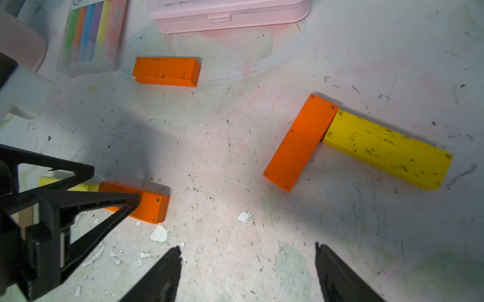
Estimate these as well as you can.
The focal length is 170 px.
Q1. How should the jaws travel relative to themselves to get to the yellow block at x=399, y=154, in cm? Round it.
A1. right 13, up 3 and forward 6

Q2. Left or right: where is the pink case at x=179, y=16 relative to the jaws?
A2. left

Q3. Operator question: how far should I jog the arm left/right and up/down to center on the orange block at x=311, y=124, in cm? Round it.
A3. right 6 and up 4

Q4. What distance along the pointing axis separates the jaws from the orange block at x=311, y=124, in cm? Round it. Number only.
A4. 9

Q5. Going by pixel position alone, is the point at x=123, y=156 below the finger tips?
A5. no

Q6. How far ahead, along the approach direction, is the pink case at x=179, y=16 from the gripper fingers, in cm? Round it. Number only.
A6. 19

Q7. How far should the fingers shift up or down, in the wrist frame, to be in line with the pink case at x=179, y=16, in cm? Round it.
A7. up 14

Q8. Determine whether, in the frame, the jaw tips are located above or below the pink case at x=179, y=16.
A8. below

